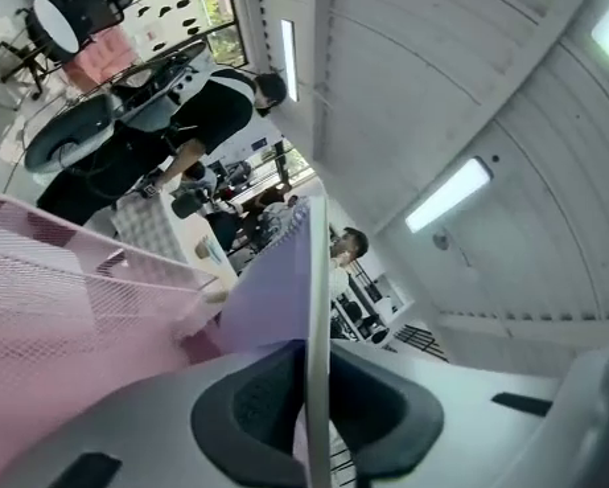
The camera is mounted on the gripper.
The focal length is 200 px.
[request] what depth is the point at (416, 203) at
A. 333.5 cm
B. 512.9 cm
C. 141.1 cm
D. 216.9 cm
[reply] D
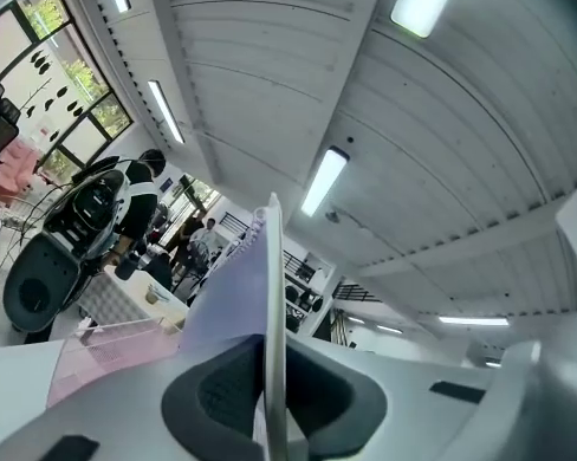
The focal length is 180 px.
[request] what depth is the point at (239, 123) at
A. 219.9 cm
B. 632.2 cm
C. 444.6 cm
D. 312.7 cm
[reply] A
